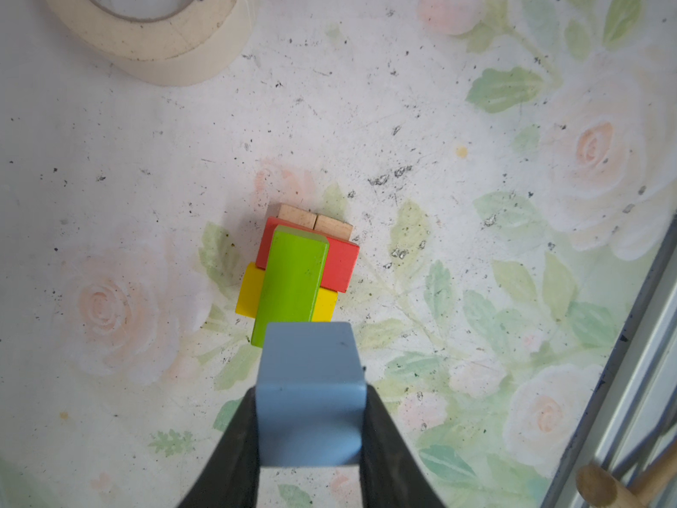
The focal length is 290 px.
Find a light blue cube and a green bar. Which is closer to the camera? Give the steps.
Light blue cube: pixel (311, 388), depth ≈ 7.8 cm
Green bar: pixel (297, 257), depth ≈ 14.9 cm
Depths: 7.8 < 14.9
Closer to the camera: light blue cube
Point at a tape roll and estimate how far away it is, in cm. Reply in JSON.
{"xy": [176, 50], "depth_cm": 15.7}
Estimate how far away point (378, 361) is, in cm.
22.3
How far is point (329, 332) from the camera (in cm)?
10.0
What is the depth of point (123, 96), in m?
0.193
